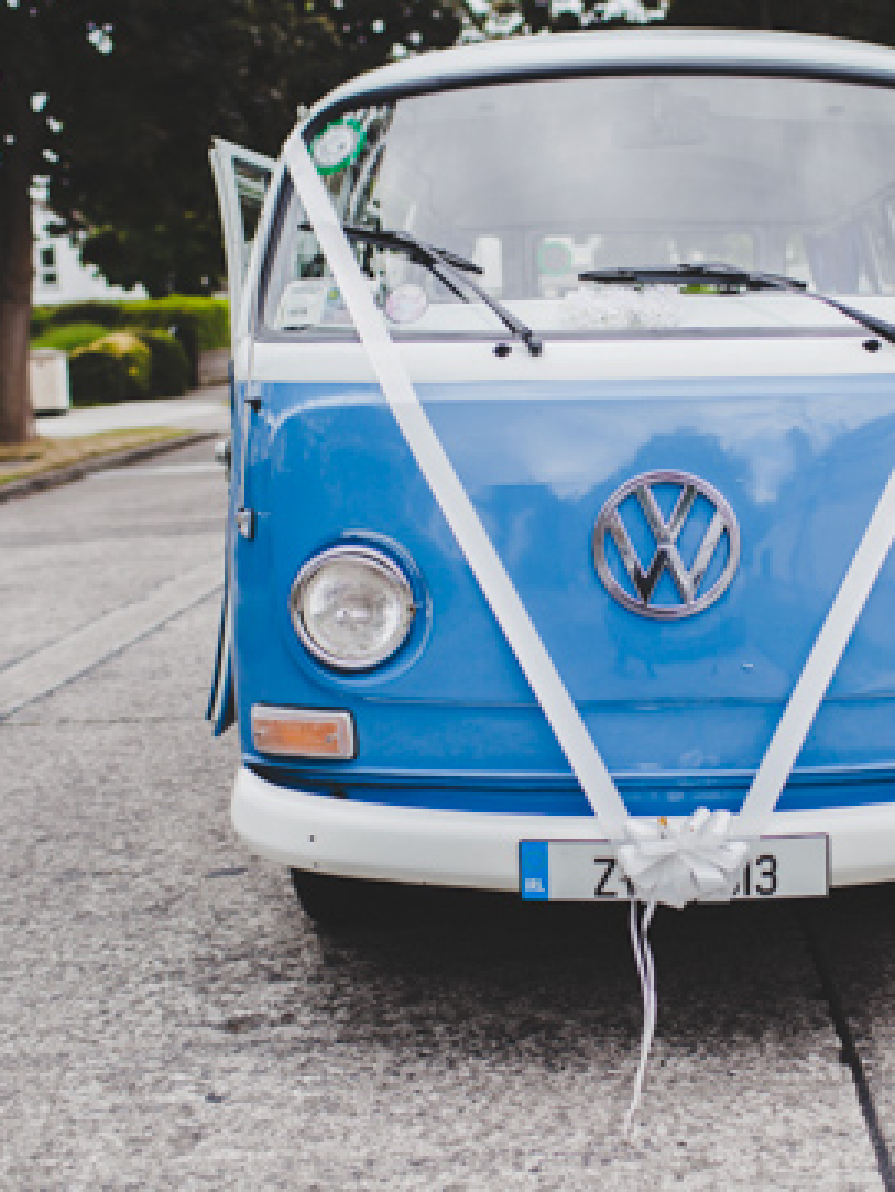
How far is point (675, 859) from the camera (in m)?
2.87
